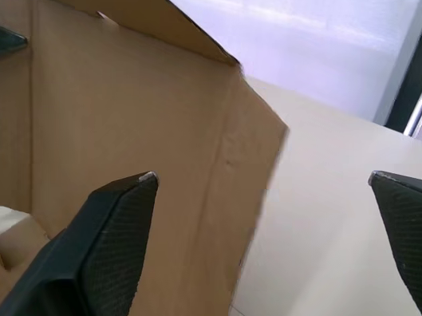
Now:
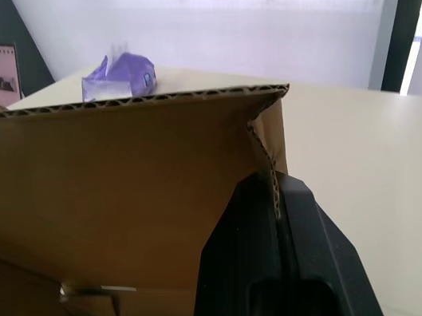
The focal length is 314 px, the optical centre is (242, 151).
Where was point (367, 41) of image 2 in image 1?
[379, 83]
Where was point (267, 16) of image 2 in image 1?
[287, 34]
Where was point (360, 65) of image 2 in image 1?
[367, 105]
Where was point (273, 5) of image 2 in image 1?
[295, 25]
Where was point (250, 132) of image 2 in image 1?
on the gripper
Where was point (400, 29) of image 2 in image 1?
[413, 77]
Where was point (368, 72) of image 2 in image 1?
[373, 115]
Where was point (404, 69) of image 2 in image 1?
[408, 120]
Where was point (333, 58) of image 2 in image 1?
[341, 92]
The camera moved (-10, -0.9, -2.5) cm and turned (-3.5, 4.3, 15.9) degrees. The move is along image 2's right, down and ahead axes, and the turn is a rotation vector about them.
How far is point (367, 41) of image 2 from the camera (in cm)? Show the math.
In image 1: (379, 83)
Lens distortion: small
With the camera's turn undone = (379, 83) rotated by (3.5, -4.3, -15.9) degrees = (328, 33)
Shift in x = 328 - 367 = -39 px
Pixels from centre = 328 - 242 = 86 px
Depth = (focal length * move right - pixels from centre * move ahead) / shift = (314 * (-10) - 86 * (-2.5)) / (-39) = (-3140 - (-215)) / (-39) = -2925 / (-39) = 75.0 cm
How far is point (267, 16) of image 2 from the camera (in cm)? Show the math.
In image 1: (287, 34)
Lens distortion: small
With the camera's turn undone = (287, 34) rotated by (3.5, -4.3, -15.9) degrees = (227, 8)
Shift in x = 227 - 267 = -40 px
Pixels from centre = 227 - 242 = -15 px
Depth = (focal length * move right - pixels from centre * move ahead) / shift = (314 * (-10) - (-15) * (-2.5)) / (-40) = (-3140 - 37.5) / (-40) = -3177.5 / (-40) = 79.4 cm
